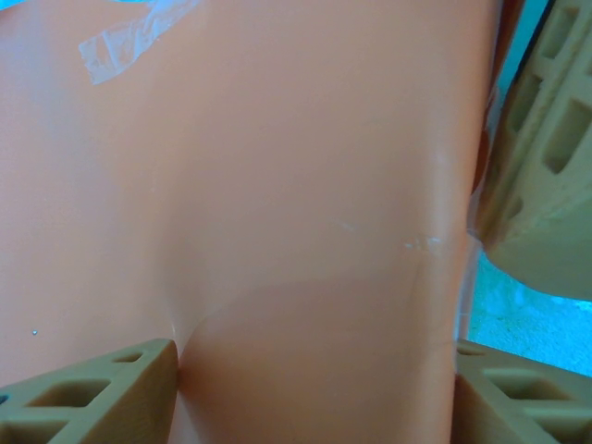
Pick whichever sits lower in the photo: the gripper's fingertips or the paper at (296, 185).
the gripper's fingertips

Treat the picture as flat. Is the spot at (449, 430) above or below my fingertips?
below

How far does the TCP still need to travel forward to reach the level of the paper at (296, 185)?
0.8 cm

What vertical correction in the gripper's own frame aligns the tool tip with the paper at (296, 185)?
up by 4.3 cm

